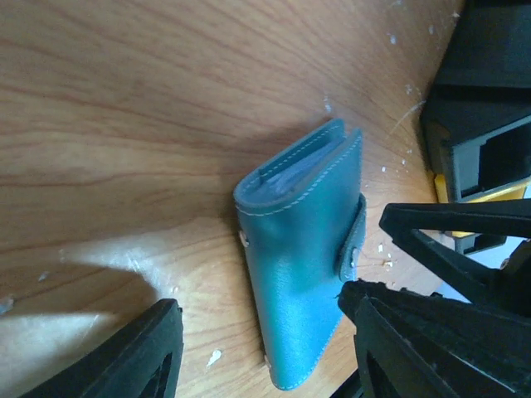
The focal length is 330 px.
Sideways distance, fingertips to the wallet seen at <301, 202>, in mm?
right 10 mm
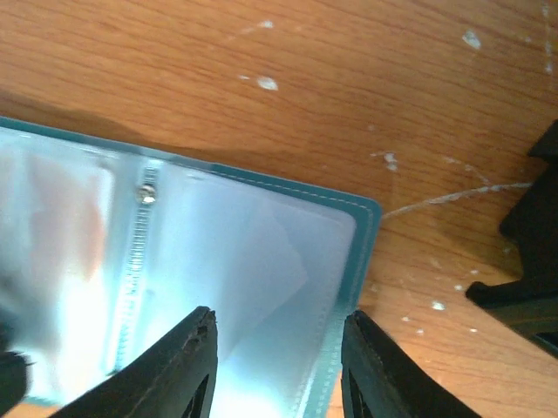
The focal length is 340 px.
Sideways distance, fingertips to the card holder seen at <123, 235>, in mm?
left 53 mm
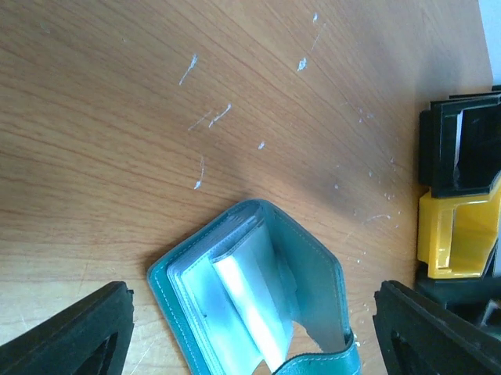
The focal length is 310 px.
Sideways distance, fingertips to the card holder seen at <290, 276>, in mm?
right 23 mm
